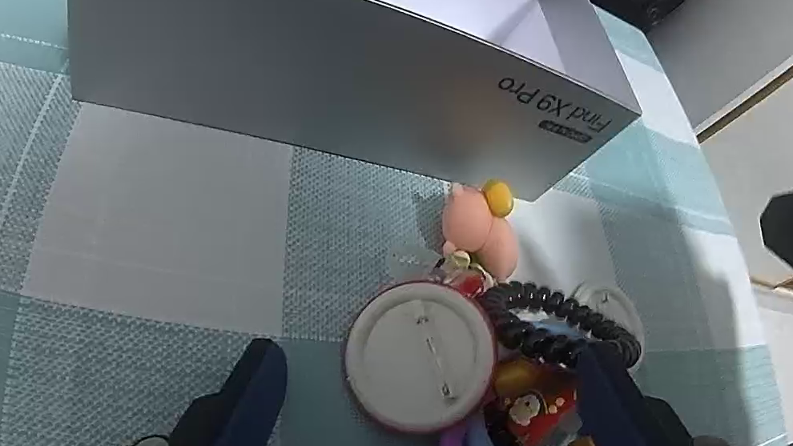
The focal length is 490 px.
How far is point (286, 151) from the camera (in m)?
0.154
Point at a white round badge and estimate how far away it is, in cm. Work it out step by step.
Pixel: (422, 363)
Endpoints: (398, 431), (439, 284)
Size in the image = sqrt((439 - 398)^2 + (431 - 284)^2) = 153 px
Real size: about 4.1 cm
Distance = focal length * real size / size in the image = 490 * 4.1 / 153 = 13.1 cm
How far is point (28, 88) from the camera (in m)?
0.113
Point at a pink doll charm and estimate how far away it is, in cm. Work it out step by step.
Pixel: (478, 235)
Endpoints: (443, 232), (513, 230)
Size in the image = sqrt((513 - 443)^2 + (232 - 230)^2) = 70 px
Real size: about 2.2 cm
Distance = focal length * real size / size in the image = 490 * 2.2 / 70 = 15.4 cm
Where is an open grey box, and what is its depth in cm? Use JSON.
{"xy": [302, 34], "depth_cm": 11.6}
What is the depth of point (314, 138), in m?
0.154
